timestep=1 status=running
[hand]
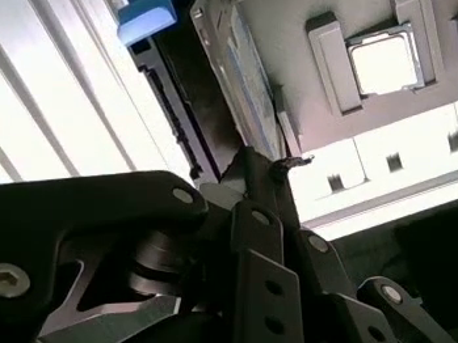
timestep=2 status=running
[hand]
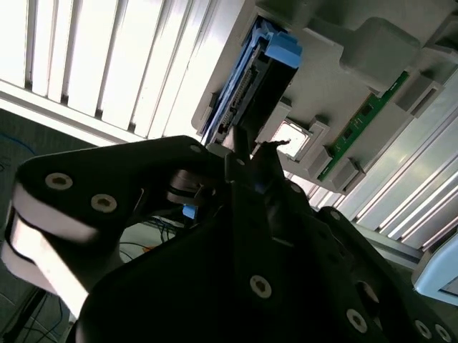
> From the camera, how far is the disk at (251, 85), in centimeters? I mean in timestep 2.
approximately 14.6 centimetres
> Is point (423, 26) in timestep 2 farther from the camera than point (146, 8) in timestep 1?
yes
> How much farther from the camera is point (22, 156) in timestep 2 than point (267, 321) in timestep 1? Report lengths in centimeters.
128.9 centimetres
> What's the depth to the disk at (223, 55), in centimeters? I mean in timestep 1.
approximately 17.5 centimetres
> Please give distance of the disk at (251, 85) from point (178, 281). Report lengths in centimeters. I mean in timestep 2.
approximately 10.9 centimetres
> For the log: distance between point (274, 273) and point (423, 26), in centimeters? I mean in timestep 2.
approximately 29.3 centimetres
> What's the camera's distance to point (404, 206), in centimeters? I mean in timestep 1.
approximately 35.5 centimetres
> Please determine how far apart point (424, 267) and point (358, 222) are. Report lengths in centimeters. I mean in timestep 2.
approximately 10.4 centimetres
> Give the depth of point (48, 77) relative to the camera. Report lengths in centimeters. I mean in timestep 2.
approximately 30.7 centimetres
